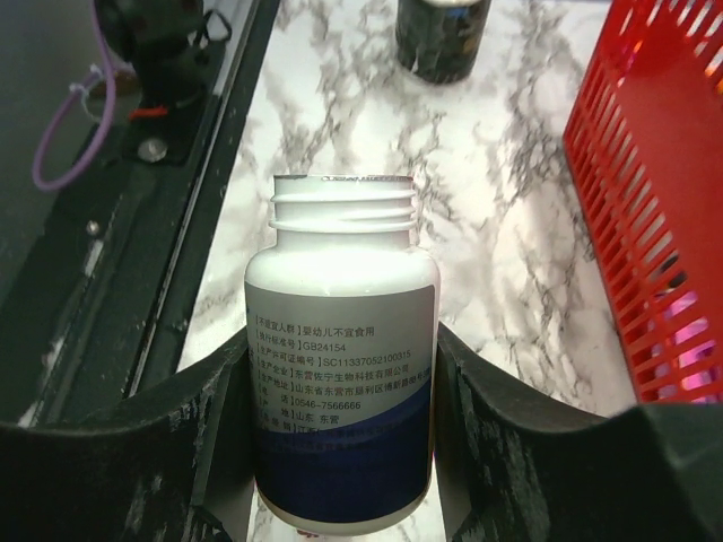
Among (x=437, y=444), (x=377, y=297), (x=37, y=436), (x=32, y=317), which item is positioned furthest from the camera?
(x=32, y=317)

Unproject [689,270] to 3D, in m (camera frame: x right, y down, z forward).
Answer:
(0.205, -0.002, 0.276)

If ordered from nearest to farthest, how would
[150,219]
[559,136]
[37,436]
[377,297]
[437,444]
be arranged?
[37,436]
[377,297]
[437,444]
[150,219]
[559,136]

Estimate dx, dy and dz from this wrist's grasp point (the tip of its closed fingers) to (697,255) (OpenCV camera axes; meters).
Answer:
(0.210, -0.030, 0.119)

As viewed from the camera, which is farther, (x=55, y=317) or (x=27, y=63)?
(x=27, y=63)

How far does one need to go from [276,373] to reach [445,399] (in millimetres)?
42

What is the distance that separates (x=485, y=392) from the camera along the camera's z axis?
8.6cm

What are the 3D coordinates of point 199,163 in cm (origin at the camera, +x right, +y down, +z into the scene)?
(-17.2, -11.5, 46.1)

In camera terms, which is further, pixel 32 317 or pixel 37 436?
pixel 32 317

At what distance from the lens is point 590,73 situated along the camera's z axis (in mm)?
397

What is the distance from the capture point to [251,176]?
451 millimetres

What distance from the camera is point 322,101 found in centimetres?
50.7

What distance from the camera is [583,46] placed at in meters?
0.57

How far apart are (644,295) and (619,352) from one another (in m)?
0.07

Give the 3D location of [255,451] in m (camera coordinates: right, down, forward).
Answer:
(-0.029, 0.047, 0.116)

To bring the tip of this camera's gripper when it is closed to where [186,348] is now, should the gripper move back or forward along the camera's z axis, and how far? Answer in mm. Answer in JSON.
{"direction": "forward", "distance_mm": 213}

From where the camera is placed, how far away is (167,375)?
0.36m

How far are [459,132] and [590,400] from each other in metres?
0.30

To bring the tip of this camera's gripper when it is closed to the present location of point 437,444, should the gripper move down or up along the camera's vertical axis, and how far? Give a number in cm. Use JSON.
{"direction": "down", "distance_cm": 2.8}

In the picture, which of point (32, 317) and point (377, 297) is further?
point (32, 317)

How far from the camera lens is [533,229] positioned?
16.86 inches

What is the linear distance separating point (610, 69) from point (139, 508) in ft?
1.43

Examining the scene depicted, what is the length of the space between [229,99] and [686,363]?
1.642 ft

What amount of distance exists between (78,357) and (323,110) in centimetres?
34.5

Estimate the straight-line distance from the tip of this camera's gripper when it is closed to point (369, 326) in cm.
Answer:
5.3

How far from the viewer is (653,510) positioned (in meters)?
0.04

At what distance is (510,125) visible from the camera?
495mm
